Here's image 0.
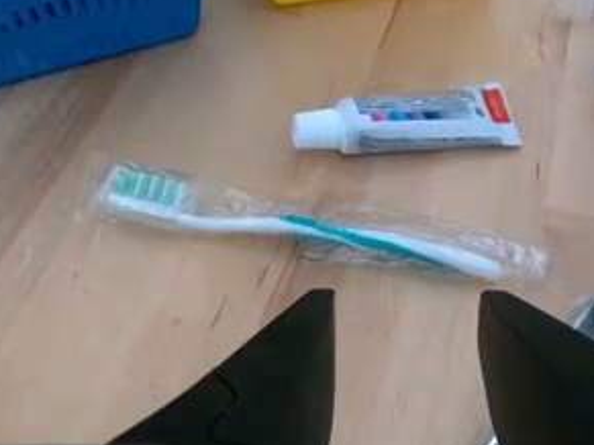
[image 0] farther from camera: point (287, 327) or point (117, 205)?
point (117, 205)
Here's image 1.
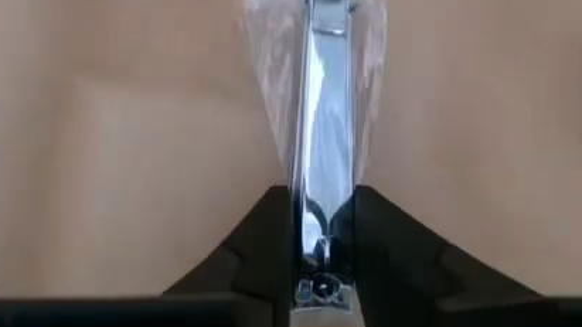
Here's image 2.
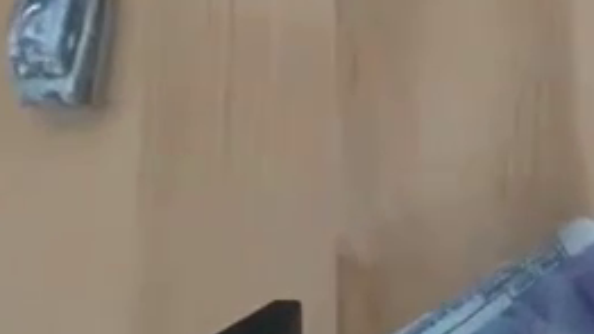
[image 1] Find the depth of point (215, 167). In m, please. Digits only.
0.112
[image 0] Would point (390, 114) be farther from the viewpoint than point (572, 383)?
Yep
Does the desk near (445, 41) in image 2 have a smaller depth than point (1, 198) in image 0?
Yep
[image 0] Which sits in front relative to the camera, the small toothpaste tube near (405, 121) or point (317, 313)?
point (317, 313)
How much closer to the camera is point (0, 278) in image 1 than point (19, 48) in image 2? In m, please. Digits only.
0.070
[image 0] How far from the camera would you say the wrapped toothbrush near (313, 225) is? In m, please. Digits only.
0.262
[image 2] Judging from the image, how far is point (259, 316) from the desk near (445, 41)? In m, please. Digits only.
0.081
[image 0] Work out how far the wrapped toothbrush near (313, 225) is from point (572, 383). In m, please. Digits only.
0.194
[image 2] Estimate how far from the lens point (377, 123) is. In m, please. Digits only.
0.156
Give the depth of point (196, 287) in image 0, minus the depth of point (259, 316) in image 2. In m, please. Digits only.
0.158
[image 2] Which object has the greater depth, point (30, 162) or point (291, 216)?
point (30, 162)
